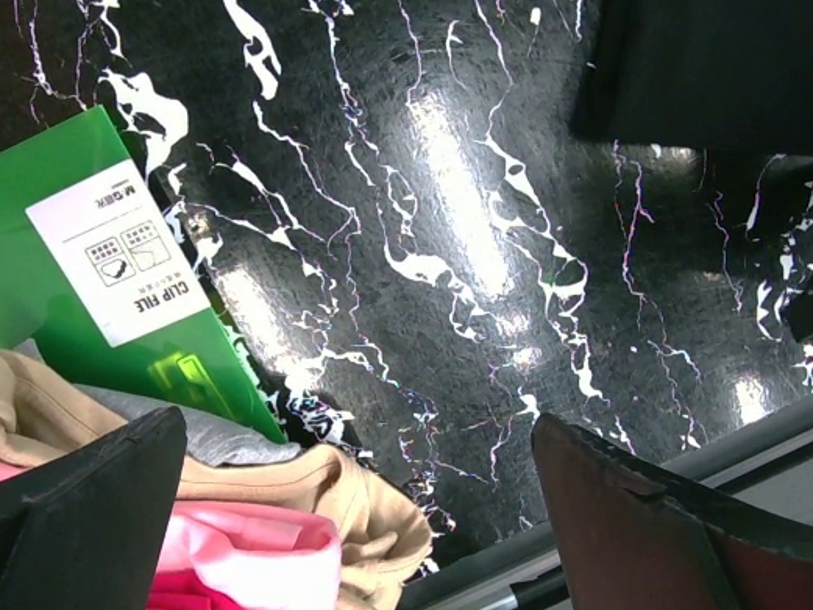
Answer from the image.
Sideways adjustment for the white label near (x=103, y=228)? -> Lining my fingers up with the white label near (x=103, y=228) takes a sideways move of 0.113 metres left.
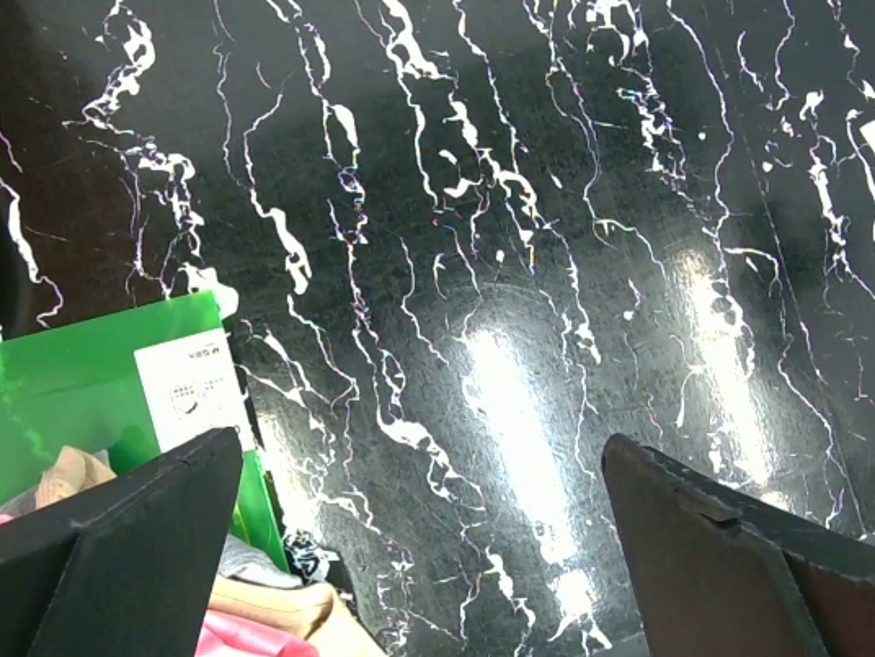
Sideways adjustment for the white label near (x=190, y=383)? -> Lining my fingers up with the white label near (x=190, y=383) takes a sideways move of 0.135 metres left.
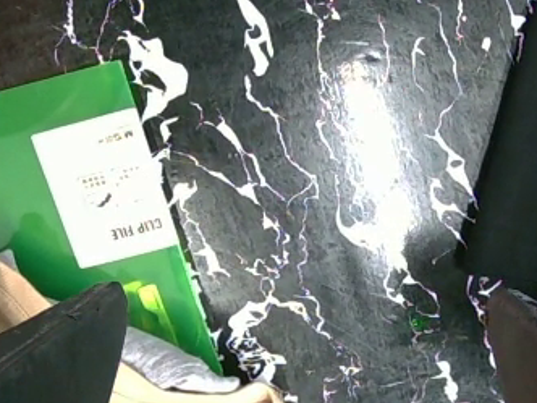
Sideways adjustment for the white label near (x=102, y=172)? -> Lining my fingers up with the white label near (x=102, y=172) takes a sideways move of 0.103 metres left.
